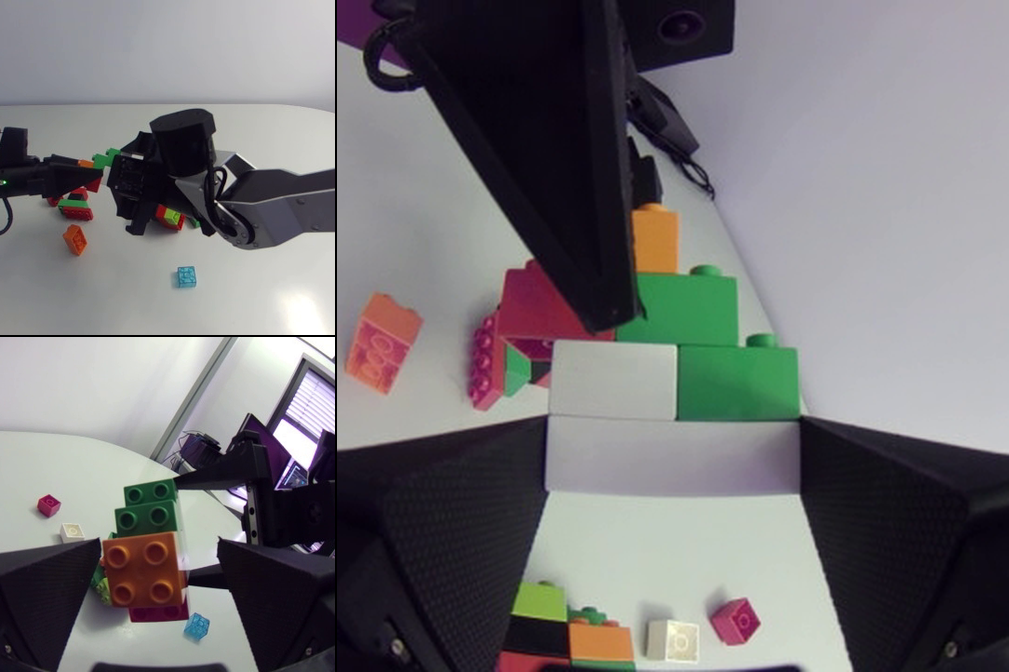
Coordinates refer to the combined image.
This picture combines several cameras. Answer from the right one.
Prompt: What width must the gripper clear to close on the white brick located at 668,415? Round it.
Response: 2 centimetres

Prompt: How far does the white brick located at 668,415 extend at its longest? Round it.
Response: 3 centimetres

Prompt: How far are the white brick located at 668,415 and the magenta brick located at 485,366 from each other? Round it.
Response: 19 centimetres

